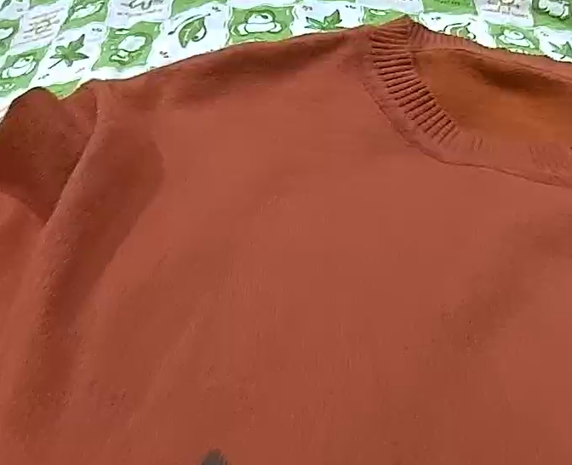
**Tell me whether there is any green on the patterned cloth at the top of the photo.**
Yes, the patterned cloth has green on it.

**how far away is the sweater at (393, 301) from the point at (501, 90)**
15.7 centimetres

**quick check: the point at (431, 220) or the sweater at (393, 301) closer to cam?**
The sweater at (393, 301)

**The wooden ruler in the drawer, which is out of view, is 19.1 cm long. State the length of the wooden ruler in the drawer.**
The wooden ruler in the drawer is 19.1 cm long.

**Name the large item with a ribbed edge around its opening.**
It is a sweater.

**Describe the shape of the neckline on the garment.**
The neckline is rounded.

